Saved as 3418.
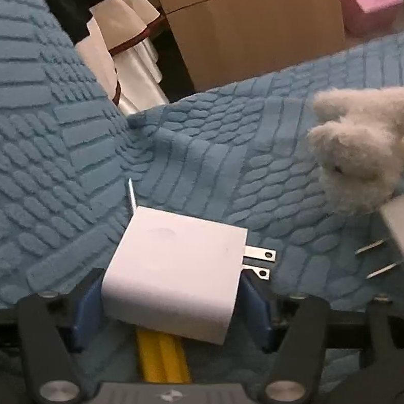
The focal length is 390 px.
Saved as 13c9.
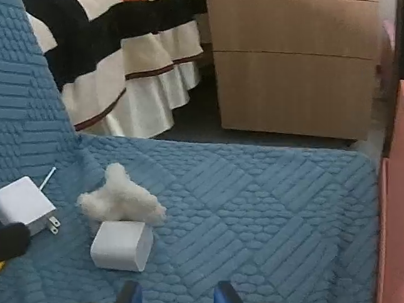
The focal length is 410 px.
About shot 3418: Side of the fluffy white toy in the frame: right.
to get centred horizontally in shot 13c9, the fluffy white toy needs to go right.
